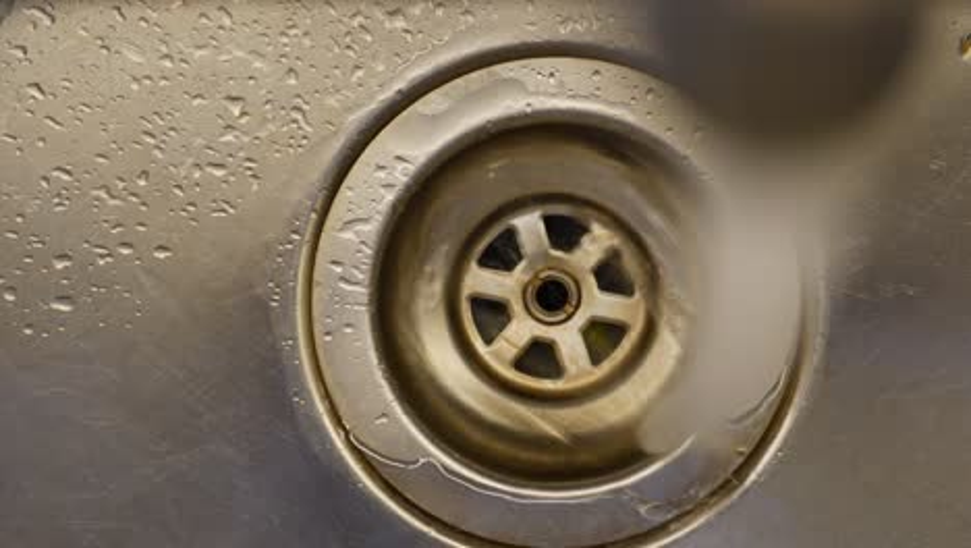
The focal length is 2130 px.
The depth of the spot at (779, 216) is 494 millimetres.
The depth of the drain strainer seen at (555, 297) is 506 millimetres.
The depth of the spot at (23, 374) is 489 millimetres.
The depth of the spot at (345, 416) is 485 millimetres.
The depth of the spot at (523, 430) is 502 millimetres.
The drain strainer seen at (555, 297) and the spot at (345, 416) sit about 59 millimetres from each other.
